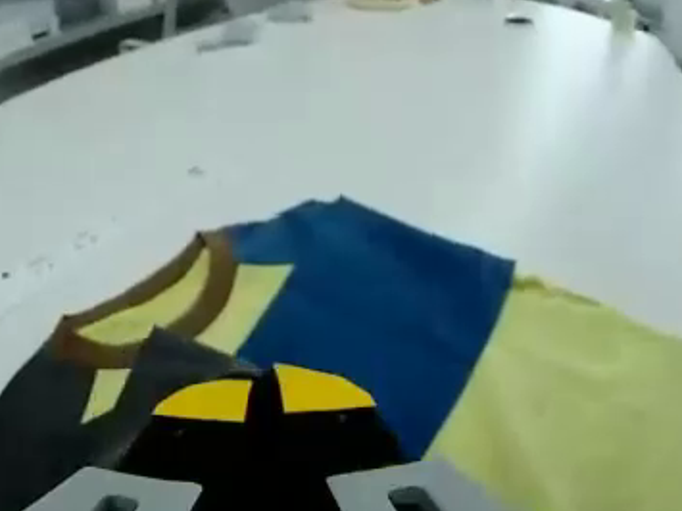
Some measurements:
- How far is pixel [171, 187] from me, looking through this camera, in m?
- approximately 0.345 m
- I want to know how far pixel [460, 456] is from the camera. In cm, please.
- approximately 18.1 cm
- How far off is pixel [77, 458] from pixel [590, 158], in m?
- approximately 0.513 m
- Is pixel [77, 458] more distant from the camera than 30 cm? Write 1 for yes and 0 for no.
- 0
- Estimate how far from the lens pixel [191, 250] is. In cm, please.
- approximately 27.7 cm
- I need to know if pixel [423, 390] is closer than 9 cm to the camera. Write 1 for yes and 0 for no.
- 0
